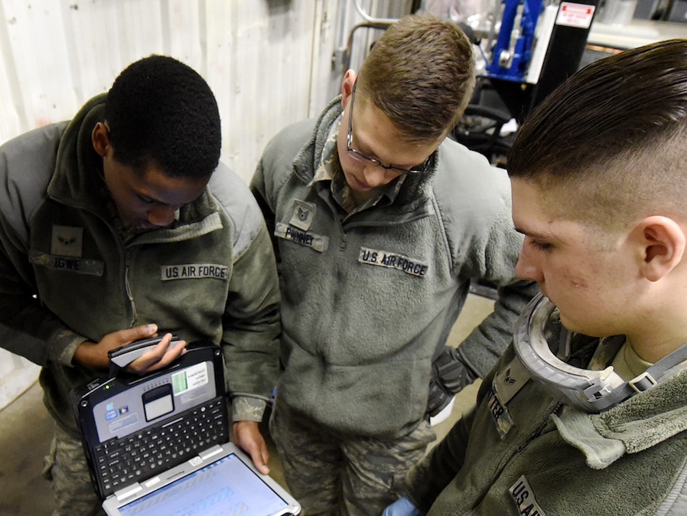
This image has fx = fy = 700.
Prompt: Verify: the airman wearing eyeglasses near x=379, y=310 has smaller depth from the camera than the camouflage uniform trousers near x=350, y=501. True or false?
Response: True

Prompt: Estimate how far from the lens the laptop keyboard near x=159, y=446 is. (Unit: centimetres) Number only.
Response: 127.4

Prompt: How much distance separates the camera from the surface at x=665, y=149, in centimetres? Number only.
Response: 71.9

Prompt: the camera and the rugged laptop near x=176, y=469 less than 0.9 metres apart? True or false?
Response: False

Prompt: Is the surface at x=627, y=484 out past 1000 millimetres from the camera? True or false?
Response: False

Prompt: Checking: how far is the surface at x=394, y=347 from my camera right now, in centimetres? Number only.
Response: 133.4

